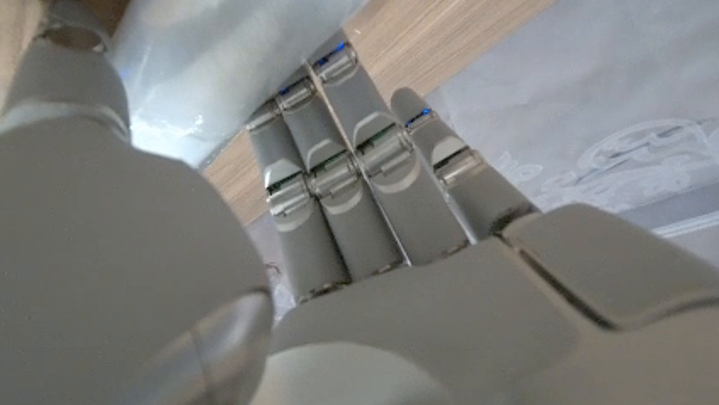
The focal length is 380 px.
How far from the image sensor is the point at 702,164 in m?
0.317

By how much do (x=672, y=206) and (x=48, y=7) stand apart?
421 millimetres

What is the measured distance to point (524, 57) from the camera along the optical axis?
14.95 inches

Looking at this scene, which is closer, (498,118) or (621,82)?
(621,82)

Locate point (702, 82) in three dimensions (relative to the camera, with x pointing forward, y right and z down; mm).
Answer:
(309, 266, -87)

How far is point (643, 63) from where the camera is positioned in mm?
327

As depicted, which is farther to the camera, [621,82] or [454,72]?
[454,72]

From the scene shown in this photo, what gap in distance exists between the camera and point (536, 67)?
1.228 ft

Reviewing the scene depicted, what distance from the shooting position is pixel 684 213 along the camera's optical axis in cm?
33.0

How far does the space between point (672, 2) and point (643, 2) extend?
19mm

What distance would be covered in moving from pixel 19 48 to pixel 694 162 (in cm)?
42.7

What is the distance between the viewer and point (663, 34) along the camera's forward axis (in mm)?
317

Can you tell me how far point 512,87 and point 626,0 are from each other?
0.107m

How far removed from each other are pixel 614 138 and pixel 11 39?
0.409 metres

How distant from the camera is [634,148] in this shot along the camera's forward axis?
1.118 feet

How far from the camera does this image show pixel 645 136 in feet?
1.100

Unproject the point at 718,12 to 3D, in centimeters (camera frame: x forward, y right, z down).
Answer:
(29.7, 27.0, -13.3)

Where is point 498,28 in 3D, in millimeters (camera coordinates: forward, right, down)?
(340, 124, -145)

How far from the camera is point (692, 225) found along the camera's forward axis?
1.075ft

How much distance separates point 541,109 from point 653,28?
0.099m
